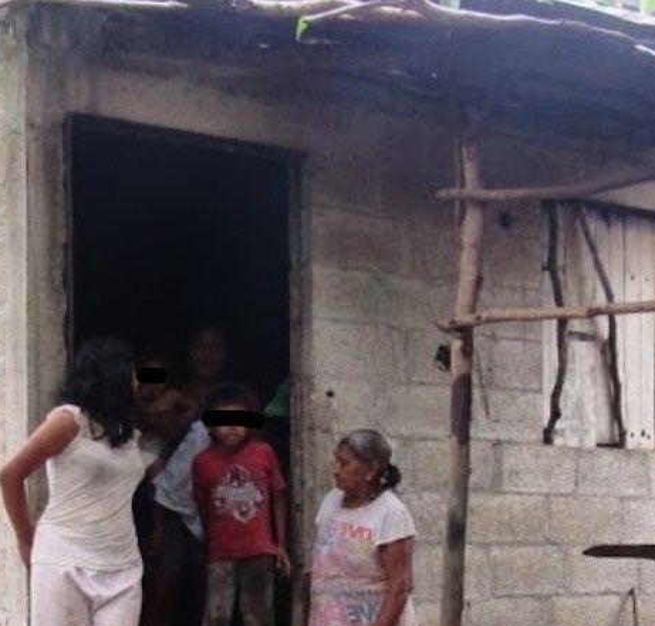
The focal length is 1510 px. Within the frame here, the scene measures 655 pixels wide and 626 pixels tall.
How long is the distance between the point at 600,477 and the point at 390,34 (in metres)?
2.80

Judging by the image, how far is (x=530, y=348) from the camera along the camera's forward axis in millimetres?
6919

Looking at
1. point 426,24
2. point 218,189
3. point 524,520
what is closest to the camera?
point 426,24

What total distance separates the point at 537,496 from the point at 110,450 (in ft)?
7.21

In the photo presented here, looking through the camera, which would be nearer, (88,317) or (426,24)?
(426,24)

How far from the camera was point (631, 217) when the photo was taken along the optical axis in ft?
24.4

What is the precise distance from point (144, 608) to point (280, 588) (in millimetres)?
631

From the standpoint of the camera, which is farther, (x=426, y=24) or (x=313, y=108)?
(x=313, y=108)

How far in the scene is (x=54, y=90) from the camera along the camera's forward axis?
586 cm

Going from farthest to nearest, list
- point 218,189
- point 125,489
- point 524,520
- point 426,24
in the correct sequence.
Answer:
point 218,189 > point 524,520 > point 125,489 > point 426,24

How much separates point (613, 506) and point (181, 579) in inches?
80.6

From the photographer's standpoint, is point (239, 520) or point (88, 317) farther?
point (88, 317)

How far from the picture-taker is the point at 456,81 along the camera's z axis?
17.6 feet

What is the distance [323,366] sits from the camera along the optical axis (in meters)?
6.27

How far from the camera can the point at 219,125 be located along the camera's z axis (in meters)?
6.15

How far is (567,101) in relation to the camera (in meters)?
5.90

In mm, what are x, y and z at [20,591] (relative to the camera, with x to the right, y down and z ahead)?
(-1164, 1056, 5726)

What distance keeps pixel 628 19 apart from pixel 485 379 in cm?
240

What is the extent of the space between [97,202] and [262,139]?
2945 mm

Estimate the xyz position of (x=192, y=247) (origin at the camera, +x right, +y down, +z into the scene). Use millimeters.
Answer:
(-815, -394, 9117)

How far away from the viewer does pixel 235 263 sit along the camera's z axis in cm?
878

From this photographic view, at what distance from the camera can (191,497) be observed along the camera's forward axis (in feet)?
22.3

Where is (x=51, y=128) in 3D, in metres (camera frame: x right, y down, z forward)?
(-1.07, -0.72, 5.86)
